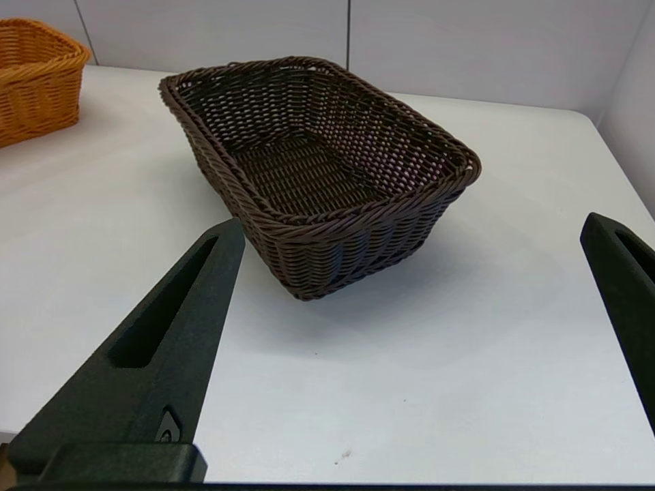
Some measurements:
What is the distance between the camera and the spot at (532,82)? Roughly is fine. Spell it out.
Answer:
seventy-three centimetres
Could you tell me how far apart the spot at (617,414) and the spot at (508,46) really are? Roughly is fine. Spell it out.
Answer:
sixty centimetres
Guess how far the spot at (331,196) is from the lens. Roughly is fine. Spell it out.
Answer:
fifty-four centimetres
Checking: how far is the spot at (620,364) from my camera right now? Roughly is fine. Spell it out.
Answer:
thirty-six centimetres
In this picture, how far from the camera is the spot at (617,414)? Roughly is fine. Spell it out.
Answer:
thirty-three centimetres
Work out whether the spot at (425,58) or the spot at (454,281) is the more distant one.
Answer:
the spot at (425,58)
